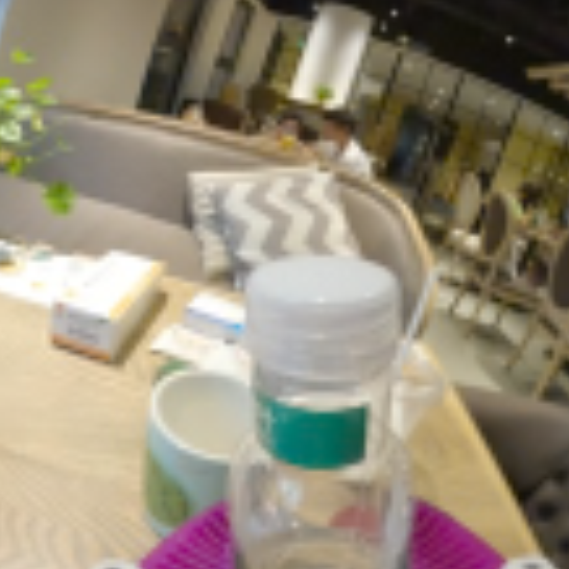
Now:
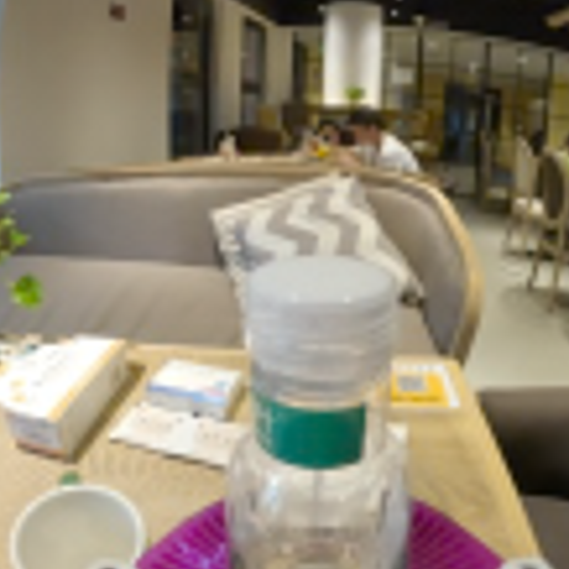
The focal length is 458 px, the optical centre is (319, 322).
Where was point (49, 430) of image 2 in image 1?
[103, 329]
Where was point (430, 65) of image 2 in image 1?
[400, 84]
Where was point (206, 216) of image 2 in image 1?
[184, 175]
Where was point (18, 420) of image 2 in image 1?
[67, 314]
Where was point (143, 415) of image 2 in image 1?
[178, 335]
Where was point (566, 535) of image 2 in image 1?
hidden
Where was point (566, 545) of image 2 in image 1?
hidden
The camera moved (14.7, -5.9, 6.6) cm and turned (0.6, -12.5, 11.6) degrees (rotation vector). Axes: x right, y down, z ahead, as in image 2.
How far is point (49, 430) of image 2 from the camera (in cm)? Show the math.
In image 1: (103, 329)
Lens distortion: too large to triangulate
Estimated depth: about 36.7 cm
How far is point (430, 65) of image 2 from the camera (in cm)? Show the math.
In image 1: (400, 84)
Lens distortion: too large to triangulate
Estimated depth: about 538.7 cm
